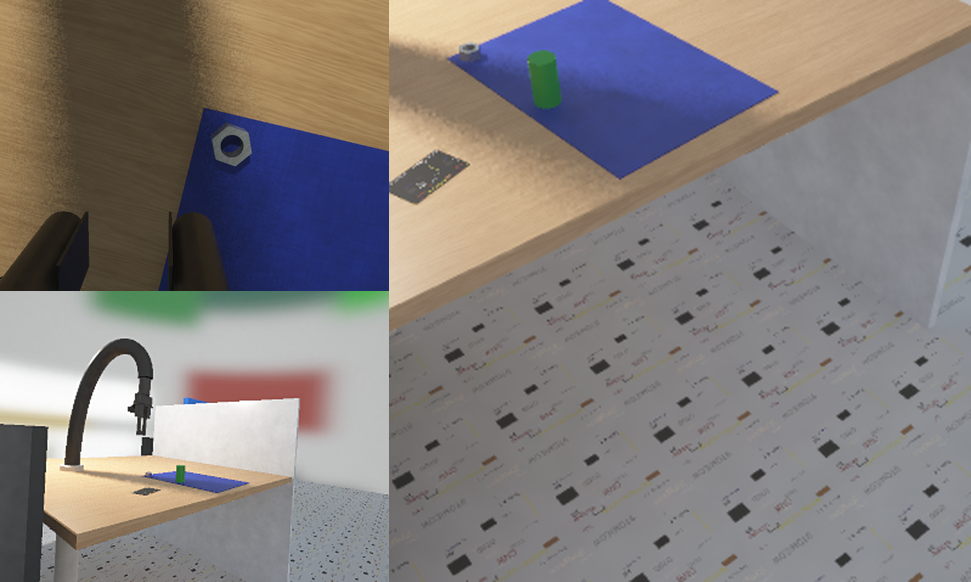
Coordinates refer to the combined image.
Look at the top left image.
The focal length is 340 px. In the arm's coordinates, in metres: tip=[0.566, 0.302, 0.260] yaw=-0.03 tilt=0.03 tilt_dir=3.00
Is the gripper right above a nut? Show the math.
Nut: at (238, 152)
Going straight down, the gripper lands at: (160, 125)
Offset right in the image ≈ 0.057 m
Offset up in the image ≈ -0.016 m
Image right, in the arm's axes = (cos(yaw), sin(yaw)) = (cos(-0.03), sin(-0.03)) = (1.000, -0.030)
Image up, in the arm's axes = (-sin(yaw), cos(yaw)) = (0.030, 1.000)
Move = offset right × image right + offset up × image up = 0.057 × (1.000, -0.030) + (-0.016) × (0.030, 1.000) = (0.057, -0.018) m
Target = tip + move = (0.566, 0.302) + (0.057, -0.018) = (0.623, 0.284) m
Length of the move = √(0.057² + (-0.018)²) = 0.060 m
Lined up (within 0.02 m)? 0.060 ≥ 0.02, so no
